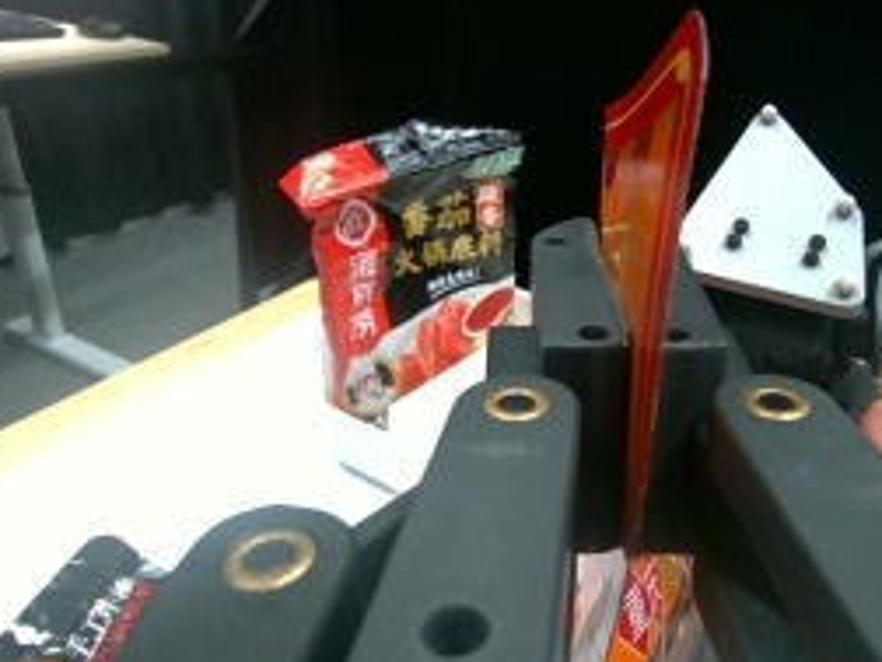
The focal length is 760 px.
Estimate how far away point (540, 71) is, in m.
1.111
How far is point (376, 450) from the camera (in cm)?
45.2
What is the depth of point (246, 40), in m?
1.448
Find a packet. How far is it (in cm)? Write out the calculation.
Position in the image: (404, 194)
Opposite edges: (394, 132), (445, 365)
Apparent size = √((445 − 394)² + (365 − 132)²) = 239 px
Actual size ≈ 15.0 cm
Distance from the camera = focal length × actual size ÷ apparent size = 760 × 15.0 ÷ 239 = 47.7 cm
